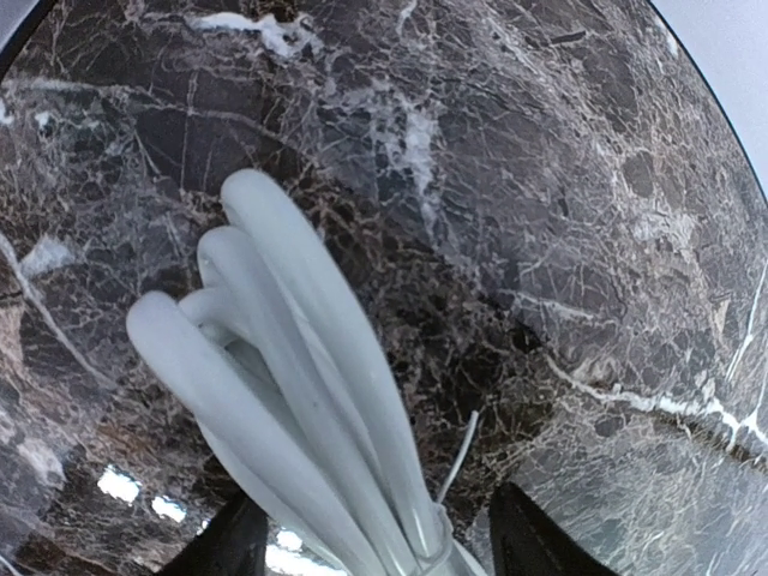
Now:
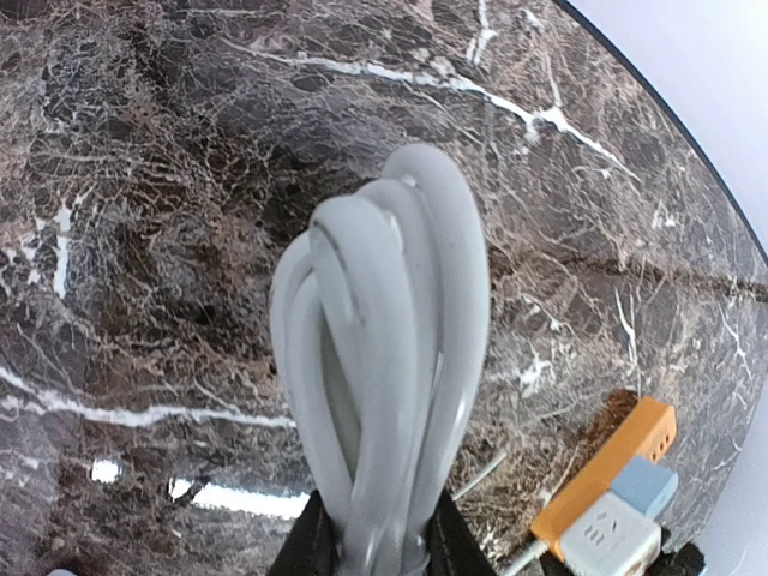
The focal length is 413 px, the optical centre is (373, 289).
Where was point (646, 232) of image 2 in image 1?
[757, 498]
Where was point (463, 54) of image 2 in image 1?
[726, 371]
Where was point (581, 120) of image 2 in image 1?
[764, 416]
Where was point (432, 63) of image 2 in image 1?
[704, 387]
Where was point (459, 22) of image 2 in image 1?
[736, 330]
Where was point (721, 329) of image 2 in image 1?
out of view
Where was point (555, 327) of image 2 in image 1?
out of view
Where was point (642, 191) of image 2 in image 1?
out of view
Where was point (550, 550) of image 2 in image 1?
out of view
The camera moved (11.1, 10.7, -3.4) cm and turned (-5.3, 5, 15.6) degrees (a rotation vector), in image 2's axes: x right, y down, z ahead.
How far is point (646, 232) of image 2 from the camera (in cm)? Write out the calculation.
In image 1: (757, 498)
Lens distortion: too large to triangulate
Estimated depth ≈ 27.4 cm
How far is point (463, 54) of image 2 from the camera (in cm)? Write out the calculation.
In image 1: (726, 371)
Lens distortion: too large to triangulate
Estimated depth ≈ 19.5 cm
